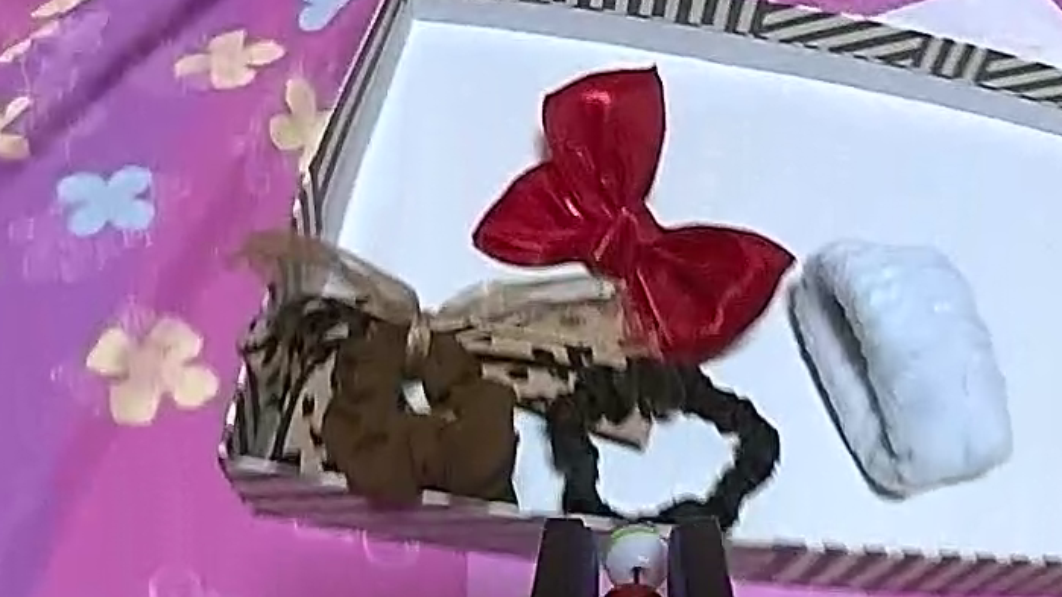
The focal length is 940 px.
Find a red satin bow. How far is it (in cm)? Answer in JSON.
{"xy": [698, 284], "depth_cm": 29.4}
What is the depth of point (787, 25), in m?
0.373
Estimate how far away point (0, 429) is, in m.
0.249
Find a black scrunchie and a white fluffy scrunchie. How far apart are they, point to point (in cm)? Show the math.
Black scrunchie: pixel (631, 388), depth ≈ 27.2 cm
White fluffy scrunchie: pixel (892, 333), depth ≈ 27.4 cm
Difference in the image plane ≈ 8.0 cm
Depth difference = 27.4 - 27.2 = 0.2 cm
Straight-line distance = sqrt(difference in the image plane^2 + depth difference^2) = sqrt(8.0^2 + 0.2^2) = 8.0 cm
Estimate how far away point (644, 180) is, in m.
0.313
